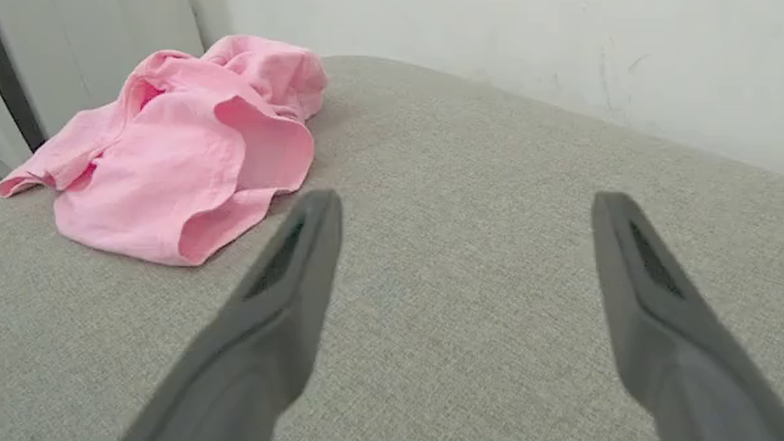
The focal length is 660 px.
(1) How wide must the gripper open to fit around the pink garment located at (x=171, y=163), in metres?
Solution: 0.19 metres.
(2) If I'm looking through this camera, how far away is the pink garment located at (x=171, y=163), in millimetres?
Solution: 390 millimetres.
